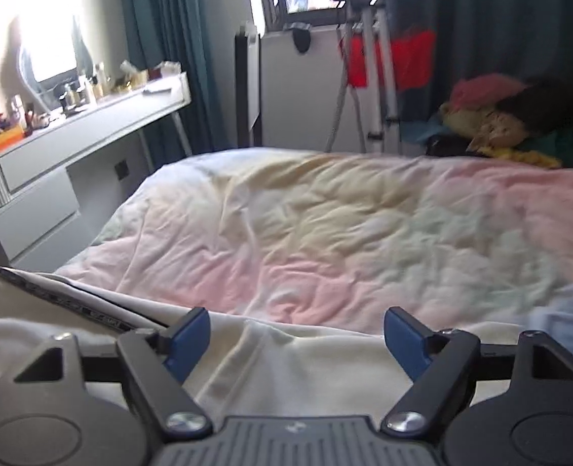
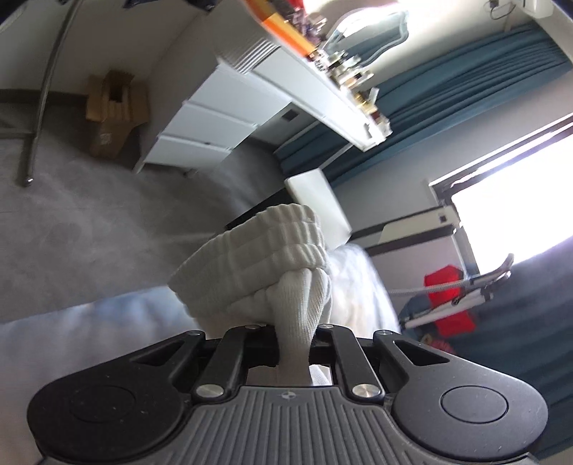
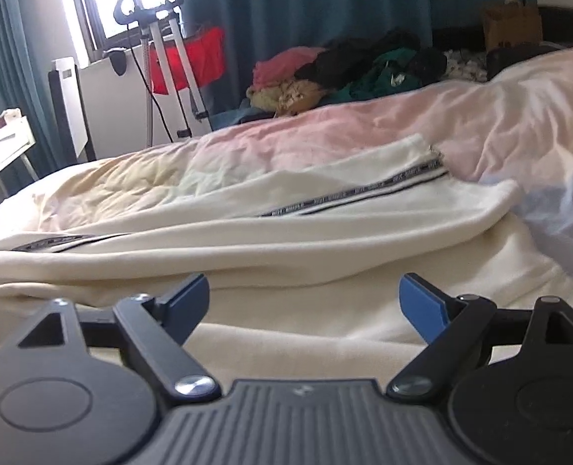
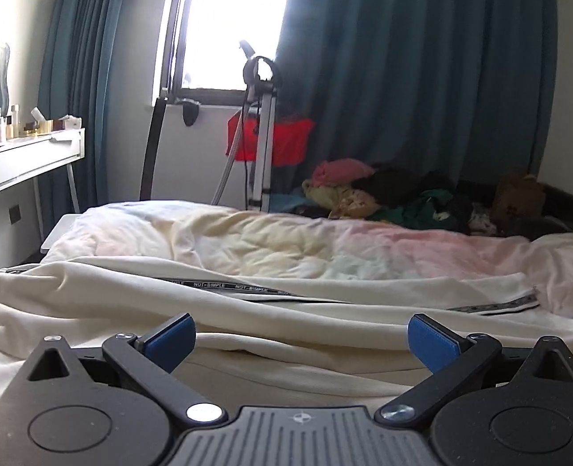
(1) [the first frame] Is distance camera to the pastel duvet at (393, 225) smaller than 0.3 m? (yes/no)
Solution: no
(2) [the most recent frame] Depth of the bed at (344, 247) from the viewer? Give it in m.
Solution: approx. 0.66 m
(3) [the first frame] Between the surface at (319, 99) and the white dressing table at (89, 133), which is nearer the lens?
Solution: the white dressing table at (89, 133)
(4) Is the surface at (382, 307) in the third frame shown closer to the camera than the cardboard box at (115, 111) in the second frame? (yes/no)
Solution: yes
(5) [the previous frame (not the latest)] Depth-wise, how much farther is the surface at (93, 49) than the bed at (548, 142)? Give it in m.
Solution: approx. 1.29 m
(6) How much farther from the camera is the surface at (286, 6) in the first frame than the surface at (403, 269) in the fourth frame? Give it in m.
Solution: 1.18 m
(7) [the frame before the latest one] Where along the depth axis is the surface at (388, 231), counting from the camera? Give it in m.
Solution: approx. 0.36 m
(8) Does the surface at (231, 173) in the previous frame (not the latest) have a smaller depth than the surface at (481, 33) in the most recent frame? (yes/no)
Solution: yes
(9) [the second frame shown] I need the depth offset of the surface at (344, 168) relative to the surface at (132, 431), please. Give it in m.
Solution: approx. 1.87 m
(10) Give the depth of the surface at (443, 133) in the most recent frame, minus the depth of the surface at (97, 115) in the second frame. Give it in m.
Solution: 0.99 m
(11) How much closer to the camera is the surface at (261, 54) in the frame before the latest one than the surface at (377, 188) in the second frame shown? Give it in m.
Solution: 0.34 m
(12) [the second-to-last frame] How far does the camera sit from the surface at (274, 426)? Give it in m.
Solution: approx. 0.05 m
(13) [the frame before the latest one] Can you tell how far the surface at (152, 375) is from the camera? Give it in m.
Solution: approx. 0.07 m
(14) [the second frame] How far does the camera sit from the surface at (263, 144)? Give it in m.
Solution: approx. 1.96 m
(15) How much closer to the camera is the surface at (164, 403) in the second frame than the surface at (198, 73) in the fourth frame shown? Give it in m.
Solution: 1.79 m
